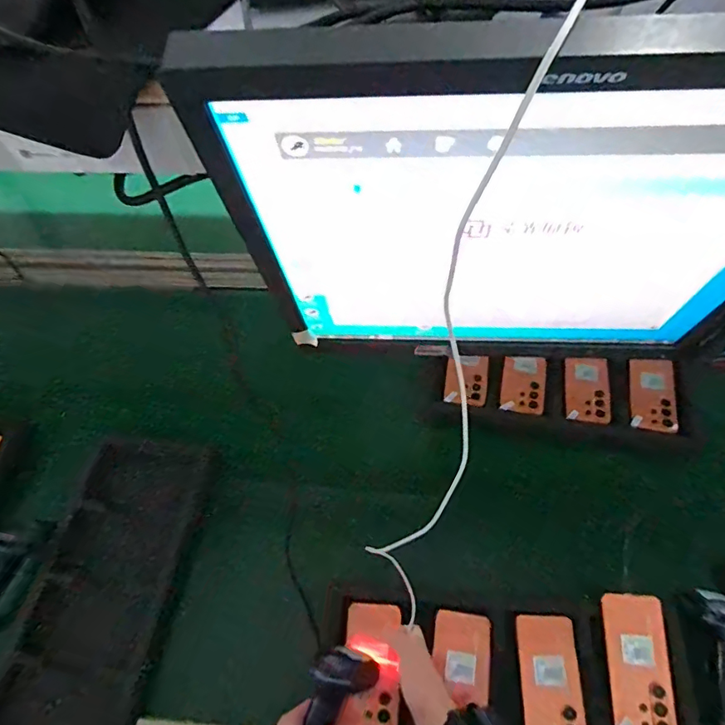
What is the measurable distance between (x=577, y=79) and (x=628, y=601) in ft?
2.34

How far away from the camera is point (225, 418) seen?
0.92 m

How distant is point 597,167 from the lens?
313 mm

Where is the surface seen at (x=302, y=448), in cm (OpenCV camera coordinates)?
(-10.8, 15.6, 90.6)

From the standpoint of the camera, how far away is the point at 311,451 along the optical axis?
0.91 metres

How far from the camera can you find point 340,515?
0.86 metres

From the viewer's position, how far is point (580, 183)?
333mm

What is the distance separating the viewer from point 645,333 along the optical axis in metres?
0.44

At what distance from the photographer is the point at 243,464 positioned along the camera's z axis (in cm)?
88.6

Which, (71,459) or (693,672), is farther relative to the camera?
(71,459)

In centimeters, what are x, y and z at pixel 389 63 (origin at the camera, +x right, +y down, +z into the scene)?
(1.2, -13.2, 22.1)

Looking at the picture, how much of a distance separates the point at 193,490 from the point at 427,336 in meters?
0.59

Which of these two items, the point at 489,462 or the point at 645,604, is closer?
the point at 645,604

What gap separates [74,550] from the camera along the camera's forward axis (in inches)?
33.57

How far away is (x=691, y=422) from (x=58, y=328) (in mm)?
1285

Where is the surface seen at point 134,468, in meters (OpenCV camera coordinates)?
(-0.414, 0.194, 0.914)

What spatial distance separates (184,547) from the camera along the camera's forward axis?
0.83 meters

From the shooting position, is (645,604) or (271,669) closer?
(645,604)

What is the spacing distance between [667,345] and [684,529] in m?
0.43

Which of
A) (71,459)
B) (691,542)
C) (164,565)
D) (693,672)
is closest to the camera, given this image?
(693,672)

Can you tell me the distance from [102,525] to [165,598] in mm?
184

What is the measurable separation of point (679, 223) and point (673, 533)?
0.59m

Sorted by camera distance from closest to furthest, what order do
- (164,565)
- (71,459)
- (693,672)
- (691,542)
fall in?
(693,672) < (691,542) < (164,565) < (71,459)
